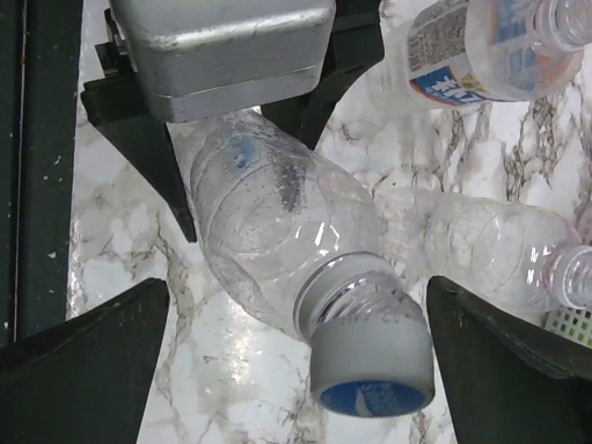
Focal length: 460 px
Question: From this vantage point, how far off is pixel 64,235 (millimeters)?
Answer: Depth: 342 millimeters.

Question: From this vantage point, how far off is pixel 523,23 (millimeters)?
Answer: Depth: 213 millimeters.

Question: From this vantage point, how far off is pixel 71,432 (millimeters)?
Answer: Depth: 92 millimeters.

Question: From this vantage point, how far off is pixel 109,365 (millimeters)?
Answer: Depth: 108 millimeters.

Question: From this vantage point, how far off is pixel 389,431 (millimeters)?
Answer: Depth: 430 millimeters.

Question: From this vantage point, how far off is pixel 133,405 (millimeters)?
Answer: Depth: 122 millimeters.

